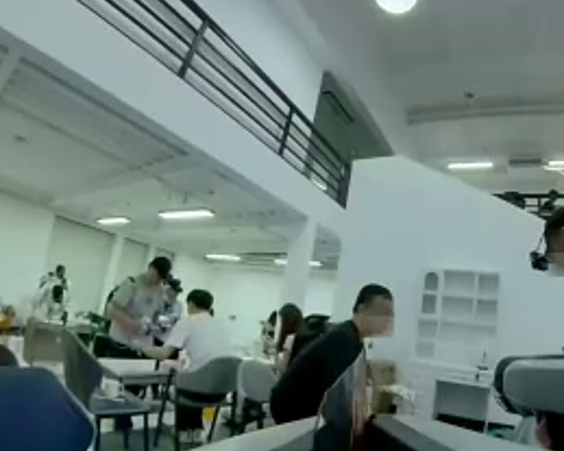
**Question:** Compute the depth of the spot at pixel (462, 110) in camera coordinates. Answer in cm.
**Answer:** Looking through the camera, the spot at pixel (462, 110) is about 656.4 centimetres away.

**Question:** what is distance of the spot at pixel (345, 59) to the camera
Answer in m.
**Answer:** Measured from the camera, the spot at pixel (345, 59) is 5.248 metres away.

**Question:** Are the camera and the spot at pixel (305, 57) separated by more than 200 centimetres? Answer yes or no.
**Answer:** yes

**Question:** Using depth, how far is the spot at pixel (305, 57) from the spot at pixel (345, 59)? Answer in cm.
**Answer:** Taking depth into account, the spot at pixel (305, 57) and the spot at pixel (345, 59) are 73.1 centimetres apart.

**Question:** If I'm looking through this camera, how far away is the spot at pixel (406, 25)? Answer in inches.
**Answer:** In camera coordinates, the spot at pixel (406, 25) has a depth of 195.7 inches.

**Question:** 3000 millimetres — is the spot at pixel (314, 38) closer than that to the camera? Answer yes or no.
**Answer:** no

